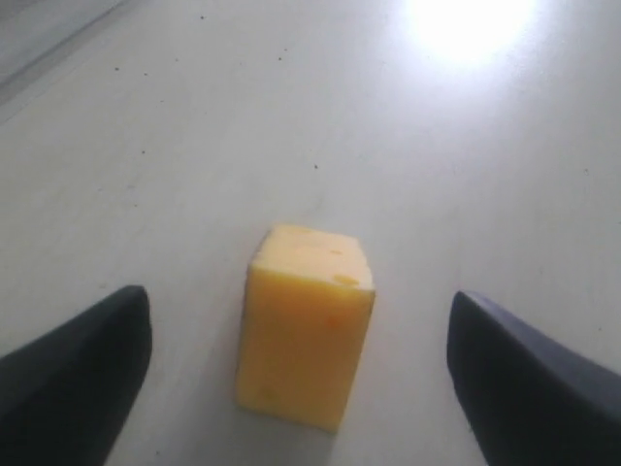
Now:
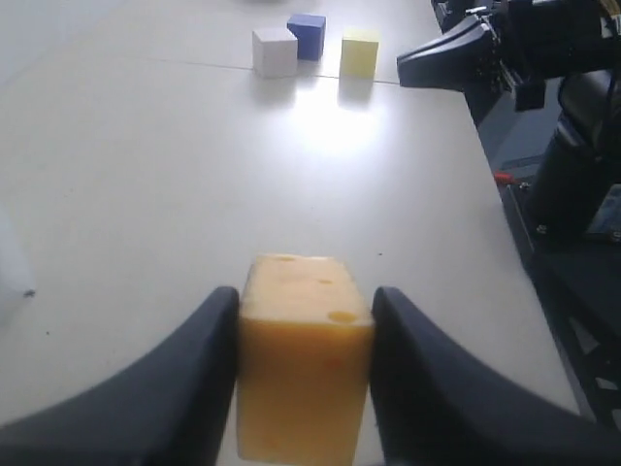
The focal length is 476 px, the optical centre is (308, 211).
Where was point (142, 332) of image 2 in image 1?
[317, 45]
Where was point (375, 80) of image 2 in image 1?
out of view
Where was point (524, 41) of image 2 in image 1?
out of view
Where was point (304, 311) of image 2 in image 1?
moved
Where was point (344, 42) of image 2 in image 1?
out of view
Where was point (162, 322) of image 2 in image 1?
[343, 41]
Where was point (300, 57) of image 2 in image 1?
out of view
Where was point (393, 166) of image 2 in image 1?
out of view
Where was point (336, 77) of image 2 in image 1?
out of view
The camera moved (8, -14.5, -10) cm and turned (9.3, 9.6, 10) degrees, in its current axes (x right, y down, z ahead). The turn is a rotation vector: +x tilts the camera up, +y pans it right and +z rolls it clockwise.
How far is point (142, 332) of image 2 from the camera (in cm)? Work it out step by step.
Match in image 1: (317, 45)
Lens distortion: small
Without the rotation = (317, 45) rotated by (-9.3, -9.6, -10) degrees = (216, 133)
Parallax in y = 133 - 332 = -199 px
Pixels from centre = 133 - 211 = -78 px
Depth = (focal length × move down - pixels from centre × move ahead) / parallax = (476 × (-14.5) - (-78) × (-10)) / (-199) = (-6902 - 780) / (-199) = -7682 / (-199) = 38.6 cm
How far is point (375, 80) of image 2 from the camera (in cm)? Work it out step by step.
Match in image 1: out of view, so can't triangulate
Depth by eye ≈ 77.8 cm
